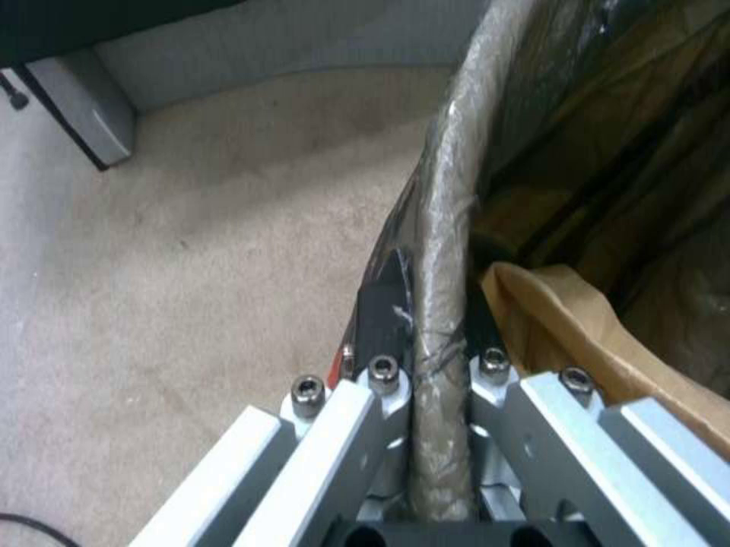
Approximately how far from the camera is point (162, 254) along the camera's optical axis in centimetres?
54.8

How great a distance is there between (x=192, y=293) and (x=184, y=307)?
0.017 meters

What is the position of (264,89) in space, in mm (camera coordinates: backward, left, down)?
(-665, 181, -251)

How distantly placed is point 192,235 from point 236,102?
219 millimetres

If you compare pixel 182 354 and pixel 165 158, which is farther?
pixel 165 158

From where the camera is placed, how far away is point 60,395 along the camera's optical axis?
0.479 meters

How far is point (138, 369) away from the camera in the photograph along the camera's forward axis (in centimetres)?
47.9

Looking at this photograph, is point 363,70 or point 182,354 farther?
point 363,70

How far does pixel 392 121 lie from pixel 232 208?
0.273 metres

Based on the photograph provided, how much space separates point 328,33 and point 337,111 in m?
0.095

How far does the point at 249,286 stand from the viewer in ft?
1.662

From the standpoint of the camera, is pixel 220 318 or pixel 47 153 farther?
pixel 47 153

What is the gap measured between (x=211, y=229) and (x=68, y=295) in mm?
220

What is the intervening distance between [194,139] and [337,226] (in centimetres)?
30.5

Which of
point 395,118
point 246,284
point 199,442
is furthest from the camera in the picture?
point 395,118

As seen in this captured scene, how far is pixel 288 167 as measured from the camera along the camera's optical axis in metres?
0.586

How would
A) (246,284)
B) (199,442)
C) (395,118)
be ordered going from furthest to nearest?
(395,118) > (246,284) > (199,442)

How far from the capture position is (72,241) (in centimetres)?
58.0

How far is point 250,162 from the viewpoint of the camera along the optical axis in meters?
0.599

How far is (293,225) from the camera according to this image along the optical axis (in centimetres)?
53.9

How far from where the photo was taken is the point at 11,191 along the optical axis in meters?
0.636

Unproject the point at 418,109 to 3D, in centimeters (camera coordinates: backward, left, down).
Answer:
(-60.4, -8.8, -20.3)

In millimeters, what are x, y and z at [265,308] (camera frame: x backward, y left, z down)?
(-490, 131, 34)
